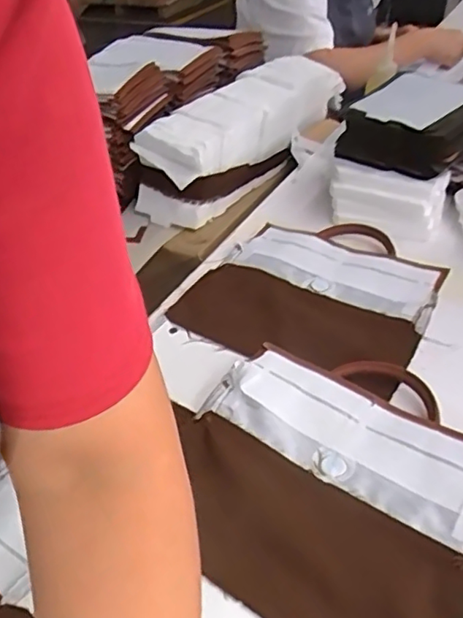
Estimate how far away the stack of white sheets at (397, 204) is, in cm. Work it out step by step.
Edges: (329, 192), (443, 206)
Real span ≈ 14.6 cm
Span in the image = sqrt((443 - 329)^2 + (206 - 192)^2) = 115 px
Focal length ≈ 590 px
Depth = focal length * real span / span in the image = 590 * 14.6 / 115 = 74.9 cm
